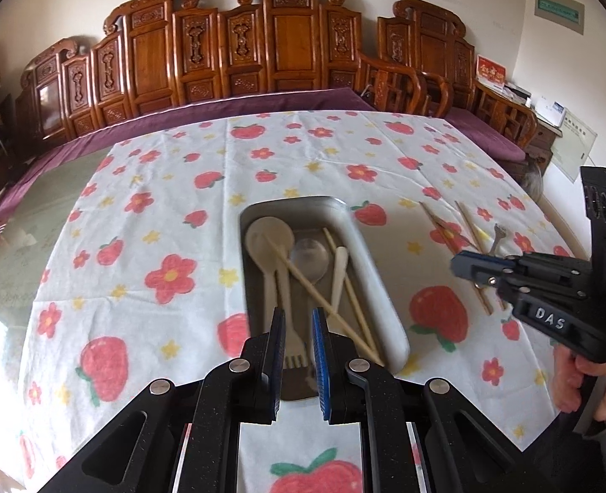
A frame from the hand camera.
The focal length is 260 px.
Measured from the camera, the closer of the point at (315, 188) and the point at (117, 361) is the point at (117, 361).
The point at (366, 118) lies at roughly 61.6cm from the camera.
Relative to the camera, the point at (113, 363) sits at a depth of 20.4cm.
